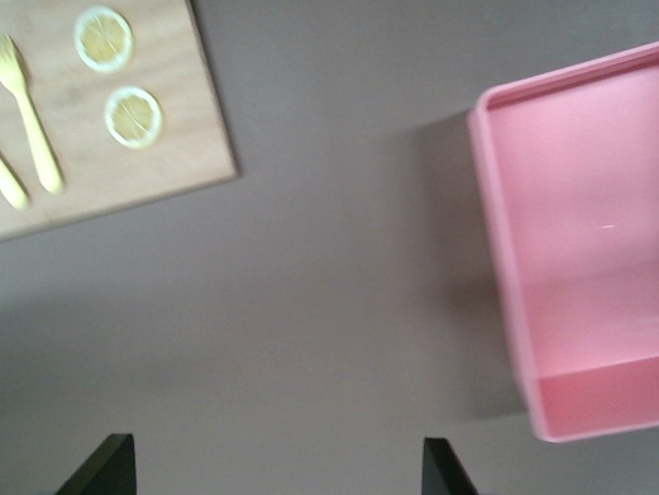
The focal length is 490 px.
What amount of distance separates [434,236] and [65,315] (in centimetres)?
43.8

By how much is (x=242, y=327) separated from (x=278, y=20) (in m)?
0.324

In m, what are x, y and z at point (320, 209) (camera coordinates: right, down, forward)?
(-0.010, -0.040, 0.521)

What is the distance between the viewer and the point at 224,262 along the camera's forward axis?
0.541 meters

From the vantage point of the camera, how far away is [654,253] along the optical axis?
0.503 meters

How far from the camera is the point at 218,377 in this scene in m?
0.571

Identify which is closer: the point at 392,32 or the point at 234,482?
the point at 392,32

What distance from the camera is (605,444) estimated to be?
0.550m

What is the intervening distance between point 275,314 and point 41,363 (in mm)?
305

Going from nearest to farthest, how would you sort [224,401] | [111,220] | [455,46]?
[455,46]
[111,220]
[224,401]

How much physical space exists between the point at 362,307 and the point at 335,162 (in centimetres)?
15.8

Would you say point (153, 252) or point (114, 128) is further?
point (153, 252)

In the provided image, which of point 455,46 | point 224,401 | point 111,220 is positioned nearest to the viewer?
point 455,46

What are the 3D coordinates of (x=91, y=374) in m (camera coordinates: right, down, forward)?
(-0.291, 0.155, 0.582)

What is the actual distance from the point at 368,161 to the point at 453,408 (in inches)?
11.57

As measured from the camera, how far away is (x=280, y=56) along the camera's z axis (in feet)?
1.618

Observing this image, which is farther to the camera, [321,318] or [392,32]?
[321,318]

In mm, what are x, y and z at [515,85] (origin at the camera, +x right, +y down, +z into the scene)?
(144, -126, 388)

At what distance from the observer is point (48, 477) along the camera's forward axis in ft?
2.032

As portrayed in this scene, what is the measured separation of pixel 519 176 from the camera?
49.8cm

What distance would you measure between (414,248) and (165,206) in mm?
274

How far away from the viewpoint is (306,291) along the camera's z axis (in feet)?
1.774

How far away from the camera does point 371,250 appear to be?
52.6 cm
